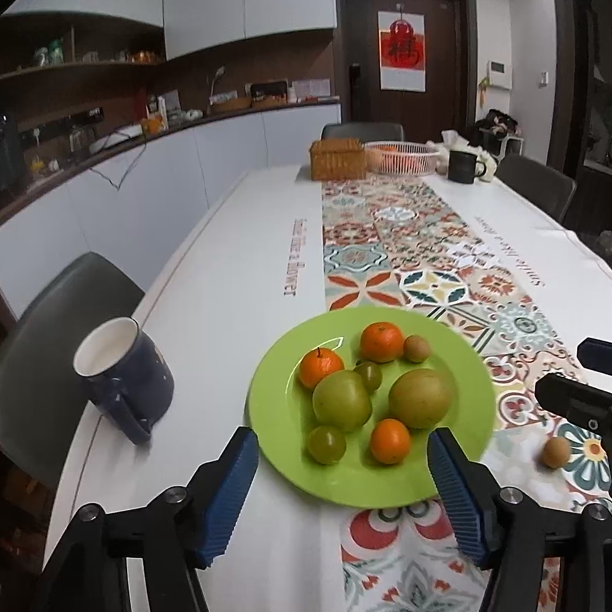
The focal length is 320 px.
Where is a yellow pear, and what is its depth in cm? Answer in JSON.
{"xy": [421, 398], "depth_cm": 23.4}
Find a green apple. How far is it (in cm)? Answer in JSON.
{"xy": [340, 400], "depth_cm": 23.7}
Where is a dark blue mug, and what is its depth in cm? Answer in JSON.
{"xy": [124, 381], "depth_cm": 22.9}
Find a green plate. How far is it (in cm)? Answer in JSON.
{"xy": [273, 413], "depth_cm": 26.5}
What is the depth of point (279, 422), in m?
0.261
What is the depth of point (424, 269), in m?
0.451
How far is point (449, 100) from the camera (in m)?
1.742
